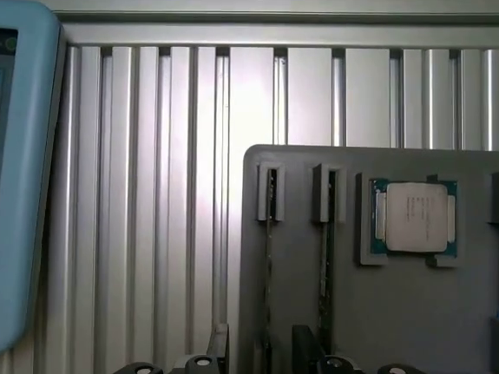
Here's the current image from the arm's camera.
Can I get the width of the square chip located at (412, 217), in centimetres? 5.1
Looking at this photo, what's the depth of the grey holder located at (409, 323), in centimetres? 21.8
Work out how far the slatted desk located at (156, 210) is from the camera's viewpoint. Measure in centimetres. 23.0
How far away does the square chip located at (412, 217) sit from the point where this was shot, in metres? 0.207
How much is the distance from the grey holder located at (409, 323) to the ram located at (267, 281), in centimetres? 9.6
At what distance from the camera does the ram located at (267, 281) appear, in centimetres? 21.5
